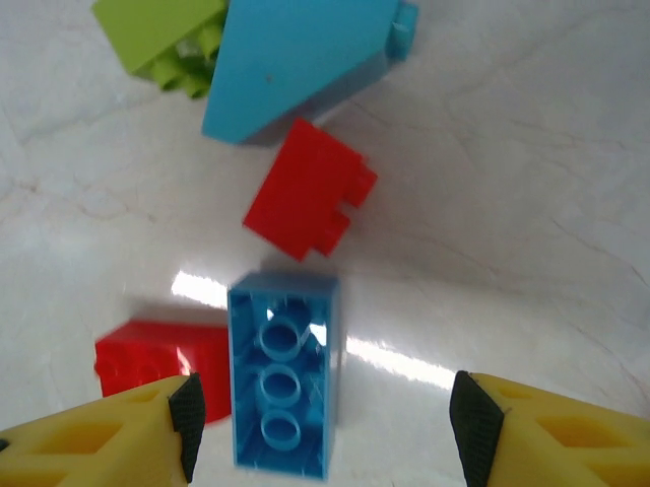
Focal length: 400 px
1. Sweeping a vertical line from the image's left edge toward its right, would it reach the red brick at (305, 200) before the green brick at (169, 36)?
no
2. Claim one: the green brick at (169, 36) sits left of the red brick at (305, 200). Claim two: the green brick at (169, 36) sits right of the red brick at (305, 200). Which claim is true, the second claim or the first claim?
the first claim
